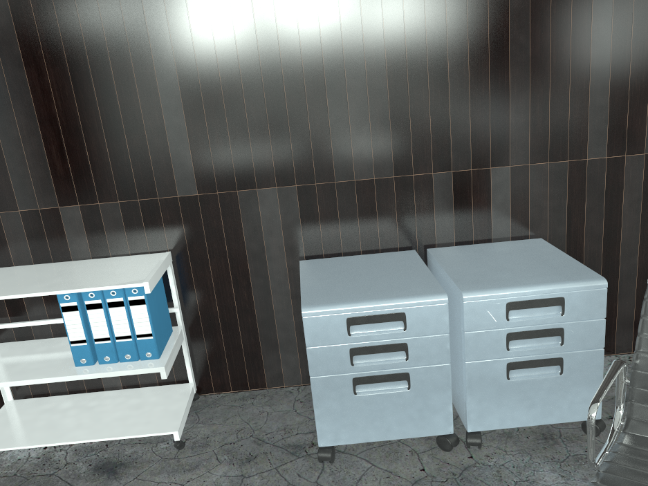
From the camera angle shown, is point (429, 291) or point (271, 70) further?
point (271, 70)

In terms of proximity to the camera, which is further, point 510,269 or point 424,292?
point 510,269

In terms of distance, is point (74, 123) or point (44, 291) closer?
point (44, 291)

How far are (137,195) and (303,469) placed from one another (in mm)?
1197

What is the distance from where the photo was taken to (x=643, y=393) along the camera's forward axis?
153 cm

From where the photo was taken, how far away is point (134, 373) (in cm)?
217

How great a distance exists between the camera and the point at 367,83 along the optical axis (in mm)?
2305

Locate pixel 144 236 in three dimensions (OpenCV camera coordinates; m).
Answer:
(-0.71, -0.03, 2.43)

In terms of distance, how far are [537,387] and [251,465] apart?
103 cm

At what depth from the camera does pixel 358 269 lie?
227 centimetres

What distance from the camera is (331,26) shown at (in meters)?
2.25

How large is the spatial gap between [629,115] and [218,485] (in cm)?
205

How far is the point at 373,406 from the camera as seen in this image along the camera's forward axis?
2.07m

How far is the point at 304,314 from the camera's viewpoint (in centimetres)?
194

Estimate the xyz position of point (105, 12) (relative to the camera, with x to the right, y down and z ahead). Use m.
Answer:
(-0.78, -0.82, 2.20)

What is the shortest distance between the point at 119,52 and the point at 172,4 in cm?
26

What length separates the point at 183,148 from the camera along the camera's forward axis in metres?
2.34

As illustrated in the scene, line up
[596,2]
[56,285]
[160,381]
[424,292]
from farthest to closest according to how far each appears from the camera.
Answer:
[160,381], [596,2], [56,285], [424,292]

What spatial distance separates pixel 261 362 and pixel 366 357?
74cm

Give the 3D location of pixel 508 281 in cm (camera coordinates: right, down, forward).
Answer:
(61, 13, 201)

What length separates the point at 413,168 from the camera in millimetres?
2398

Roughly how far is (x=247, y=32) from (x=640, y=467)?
183 cm

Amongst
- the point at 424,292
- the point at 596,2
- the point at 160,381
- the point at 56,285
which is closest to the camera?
the point at 424,292
